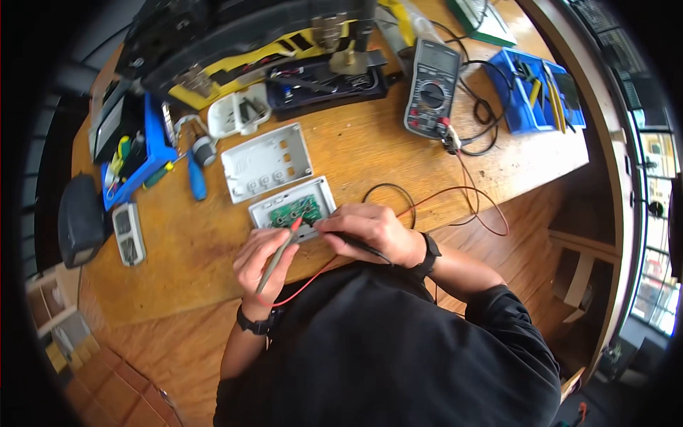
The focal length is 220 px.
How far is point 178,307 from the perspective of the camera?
1.197 feet

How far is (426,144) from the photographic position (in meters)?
0.352

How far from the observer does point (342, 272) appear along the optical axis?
37.7 cm

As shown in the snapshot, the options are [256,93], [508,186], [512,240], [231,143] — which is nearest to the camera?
[256,93]

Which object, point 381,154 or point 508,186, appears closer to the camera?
point 381,154

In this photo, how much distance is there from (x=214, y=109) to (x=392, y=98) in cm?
32.0

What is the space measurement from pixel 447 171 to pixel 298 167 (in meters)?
0.266

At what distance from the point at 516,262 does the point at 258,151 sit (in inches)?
74.18

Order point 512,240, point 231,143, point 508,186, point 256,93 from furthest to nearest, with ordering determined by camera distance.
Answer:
point 512,240 > point 508,186 > point 231,143 > point 256,93

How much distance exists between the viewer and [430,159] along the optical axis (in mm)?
361

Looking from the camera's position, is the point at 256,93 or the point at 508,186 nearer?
the point at 256,93

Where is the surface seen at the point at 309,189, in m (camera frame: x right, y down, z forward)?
(-0.070, -0.060, 0.331)

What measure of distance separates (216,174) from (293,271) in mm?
225

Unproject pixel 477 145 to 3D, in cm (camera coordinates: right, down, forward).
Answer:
(24.0, -16.2, 35.7)

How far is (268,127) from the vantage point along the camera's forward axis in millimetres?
331

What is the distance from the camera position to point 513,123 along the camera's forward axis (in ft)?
1.133

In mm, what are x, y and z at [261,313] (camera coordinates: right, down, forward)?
(-157, 145, 325)

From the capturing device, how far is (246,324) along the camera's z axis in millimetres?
315

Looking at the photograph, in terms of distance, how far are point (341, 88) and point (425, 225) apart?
0.277m

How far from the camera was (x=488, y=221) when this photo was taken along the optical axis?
4.338ft

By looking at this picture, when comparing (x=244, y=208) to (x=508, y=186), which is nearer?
(x=244, y=208)

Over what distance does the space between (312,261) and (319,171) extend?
6.05 inches

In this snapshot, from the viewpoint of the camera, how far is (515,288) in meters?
1.456
